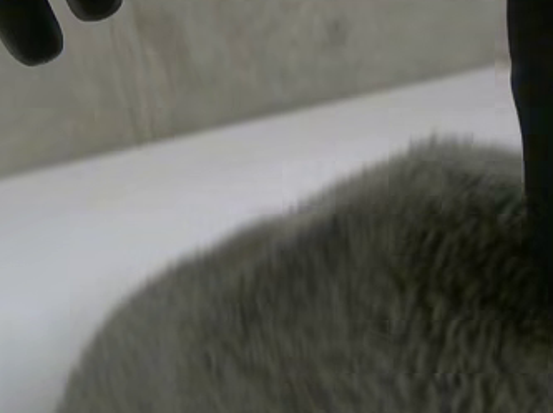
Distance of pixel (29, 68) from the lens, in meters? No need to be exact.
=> 0.56
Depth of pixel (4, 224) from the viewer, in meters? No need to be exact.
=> 0.47
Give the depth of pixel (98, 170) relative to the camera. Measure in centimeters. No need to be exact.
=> 57
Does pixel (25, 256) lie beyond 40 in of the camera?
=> nope
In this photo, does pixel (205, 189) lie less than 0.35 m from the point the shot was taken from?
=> nope
